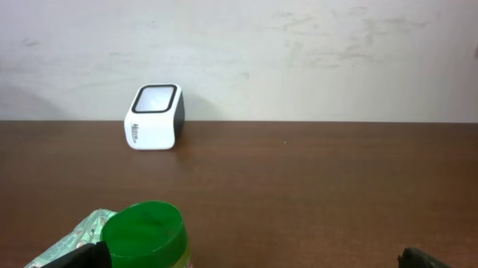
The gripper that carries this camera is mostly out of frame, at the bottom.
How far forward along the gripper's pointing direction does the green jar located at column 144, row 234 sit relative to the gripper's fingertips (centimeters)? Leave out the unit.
11.1
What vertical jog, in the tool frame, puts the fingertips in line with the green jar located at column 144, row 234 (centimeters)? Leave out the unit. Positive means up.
-8.1
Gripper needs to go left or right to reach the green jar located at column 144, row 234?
left
